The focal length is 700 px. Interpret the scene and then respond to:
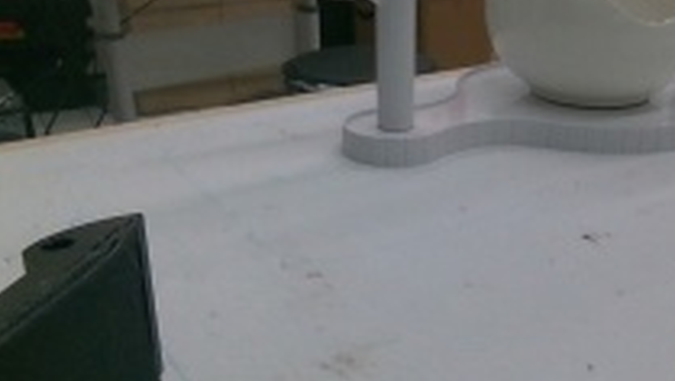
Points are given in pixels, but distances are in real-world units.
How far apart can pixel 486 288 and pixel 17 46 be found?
8.558 ft

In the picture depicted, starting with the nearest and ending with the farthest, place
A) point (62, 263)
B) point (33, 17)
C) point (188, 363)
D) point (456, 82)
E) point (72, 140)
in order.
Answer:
point (62, 263) < point (188, 363) < point (72, 140) < point (456, 82) < point (33, 17)

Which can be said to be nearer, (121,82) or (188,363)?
(188,363)

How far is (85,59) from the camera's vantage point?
2585mm

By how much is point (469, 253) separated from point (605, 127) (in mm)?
152

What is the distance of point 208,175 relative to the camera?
0.36 meters

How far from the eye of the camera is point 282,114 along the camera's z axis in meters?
0.46

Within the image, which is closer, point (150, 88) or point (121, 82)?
point (121, 82)

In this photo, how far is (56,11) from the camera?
8.277 feet

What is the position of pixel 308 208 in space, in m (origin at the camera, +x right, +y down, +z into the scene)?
(-0.012, 0.008, 0.322)

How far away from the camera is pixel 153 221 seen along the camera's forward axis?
31.4cm

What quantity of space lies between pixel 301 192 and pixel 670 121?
218mm

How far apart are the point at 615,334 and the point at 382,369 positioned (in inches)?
3.09

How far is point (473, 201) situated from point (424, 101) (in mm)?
125

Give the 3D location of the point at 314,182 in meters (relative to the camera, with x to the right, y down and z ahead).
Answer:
(-0.010, -0.004, 0.351)

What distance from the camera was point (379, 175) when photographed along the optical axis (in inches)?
13.95

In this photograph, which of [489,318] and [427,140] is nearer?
[489,318]

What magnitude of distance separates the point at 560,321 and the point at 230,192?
174 millimetres

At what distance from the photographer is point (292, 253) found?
28.3 cm

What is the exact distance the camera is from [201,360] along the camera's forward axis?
0.22 m

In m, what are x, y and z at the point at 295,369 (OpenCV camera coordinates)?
(-0.012, 0.054, 0.213)

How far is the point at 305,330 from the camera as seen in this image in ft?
0.76

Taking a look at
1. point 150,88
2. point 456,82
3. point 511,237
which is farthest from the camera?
point 150,88
